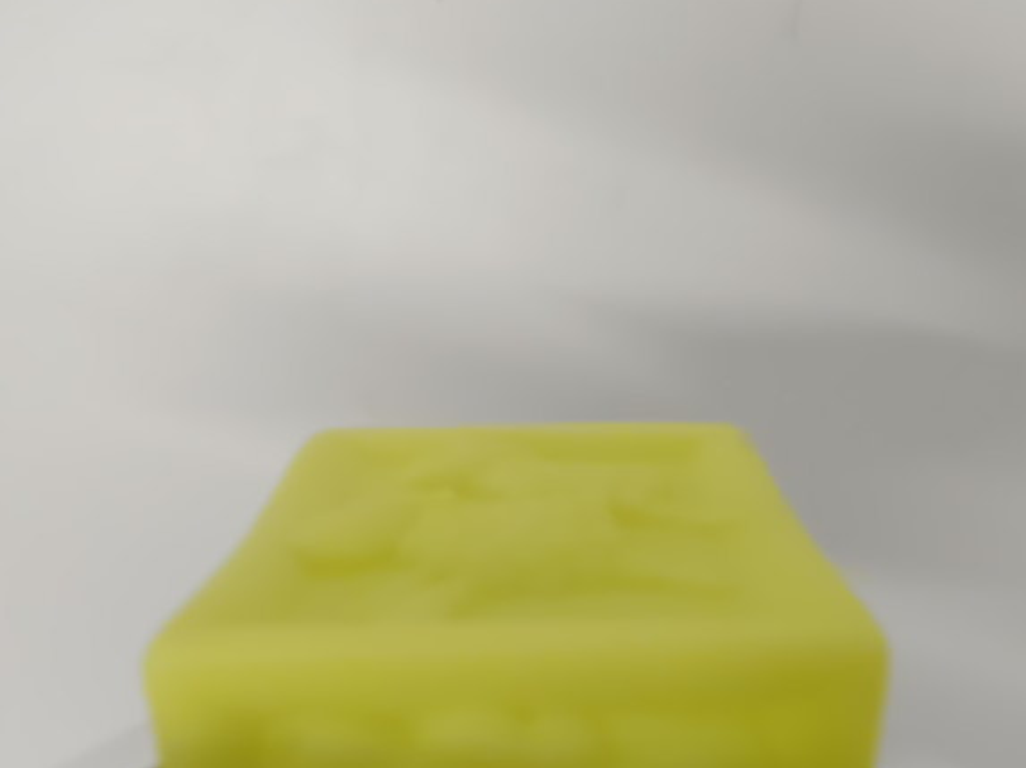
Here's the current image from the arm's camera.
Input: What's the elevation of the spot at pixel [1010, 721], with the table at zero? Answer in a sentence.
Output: The spot at pixel [1010, 721] is 0.0 cm above the table.
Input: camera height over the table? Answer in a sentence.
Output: The camera is 20.6 cm above the table.
